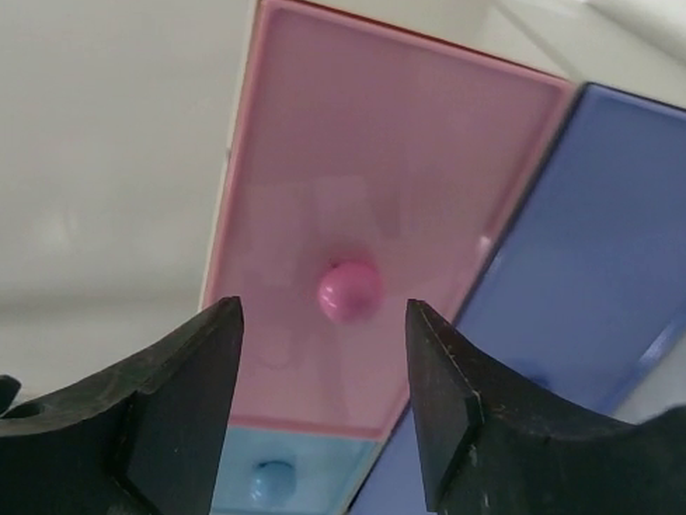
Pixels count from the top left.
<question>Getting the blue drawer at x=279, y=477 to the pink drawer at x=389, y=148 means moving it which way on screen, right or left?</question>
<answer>right</answer>
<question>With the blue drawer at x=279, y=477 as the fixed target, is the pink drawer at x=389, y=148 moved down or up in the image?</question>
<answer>down</answer>
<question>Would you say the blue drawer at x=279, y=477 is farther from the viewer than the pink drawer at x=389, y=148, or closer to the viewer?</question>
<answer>farther</answer>
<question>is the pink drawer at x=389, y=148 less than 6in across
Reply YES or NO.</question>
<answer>YES</answer>
